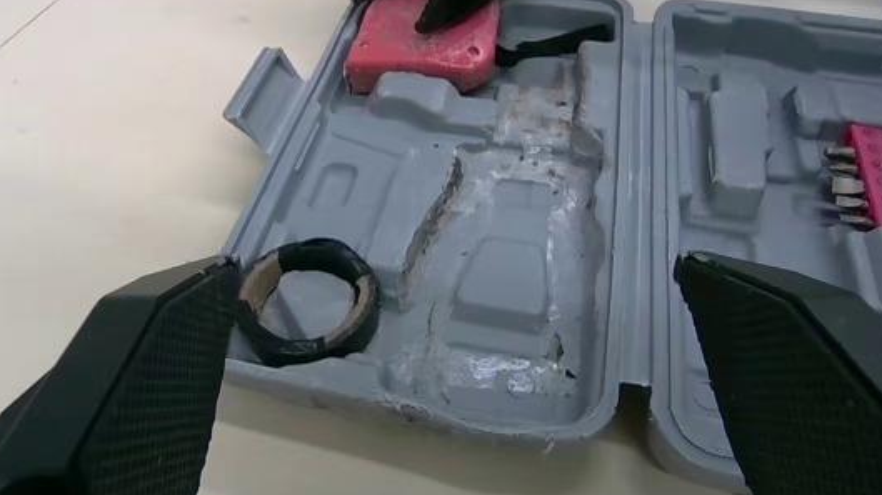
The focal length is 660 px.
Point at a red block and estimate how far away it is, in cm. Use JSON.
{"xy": [457, 54], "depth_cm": 25.3}
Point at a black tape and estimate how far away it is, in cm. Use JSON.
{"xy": [332, 257], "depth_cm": 20.1}
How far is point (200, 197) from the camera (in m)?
0.27
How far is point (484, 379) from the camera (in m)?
0.18
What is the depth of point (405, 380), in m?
0.18
